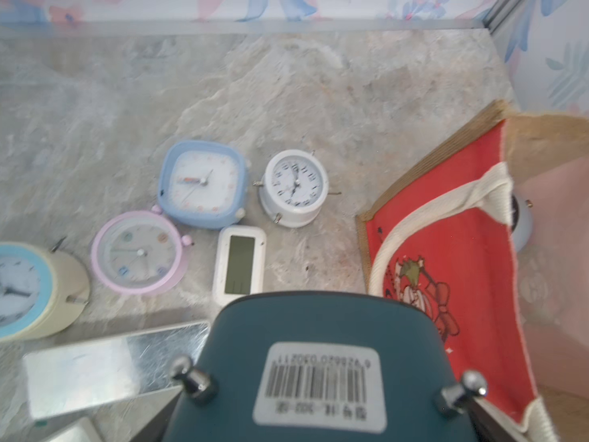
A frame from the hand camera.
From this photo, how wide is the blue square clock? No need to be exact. It measures about 9 centimeters.
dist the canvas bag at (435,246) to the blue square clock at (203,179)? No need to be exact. My estimate is 26 centimeters.
